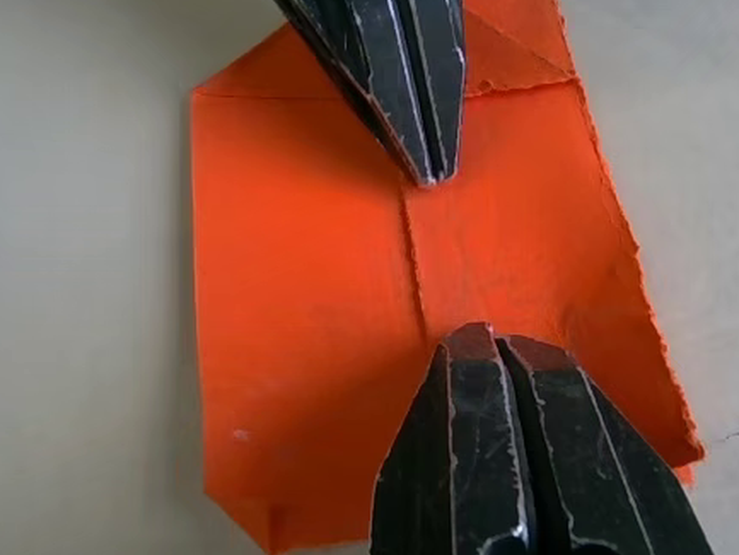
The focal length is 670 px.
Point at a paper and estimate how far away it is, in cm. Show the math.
Position in the image: (337, 270)
Opposite edges: (196, 284), (601, 157)
Apparent span = √((601 − 196)² + (284 − 157)²) = 424 px
Physical span ≈ 7.3 cm
Distance = focal length × physical span ÷ apparent span = 670 × 7.3 ÷ 424 = 11.5 cm
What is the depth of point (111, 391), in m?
0.099
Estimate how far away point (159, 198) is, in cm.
11.2
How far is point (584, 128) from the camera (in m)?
0.123
